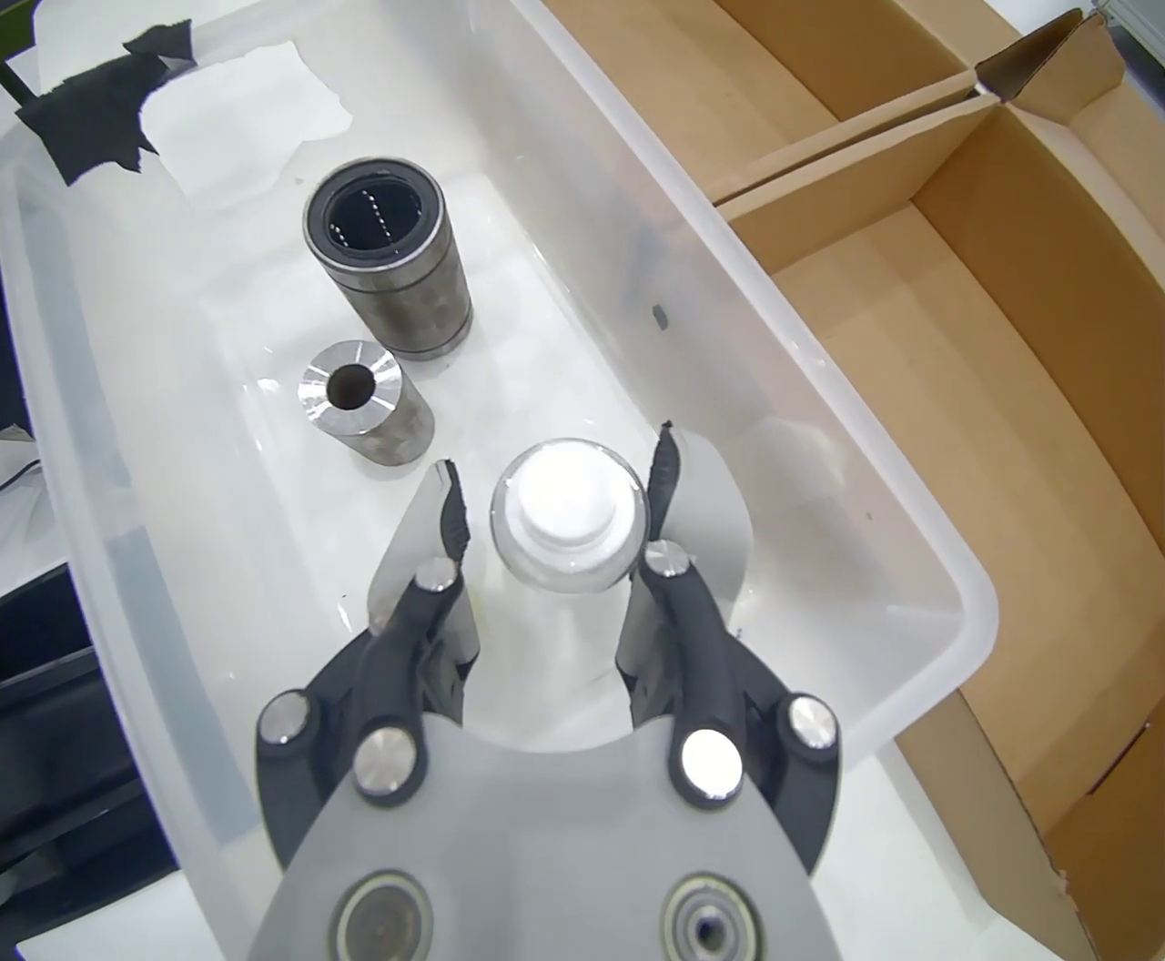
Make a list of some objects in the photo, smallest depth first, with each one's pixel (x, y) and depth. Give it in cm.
1. translucent plastic bin: [223, 548]; 16.1 cm
2. metal cylinder with hole: [357, 392]; 16.7 cm
3. metal cylinder with hole: [380, 228]; 17.8 cm
4. brown cardboard box: [743, 94]; 25.8 cm

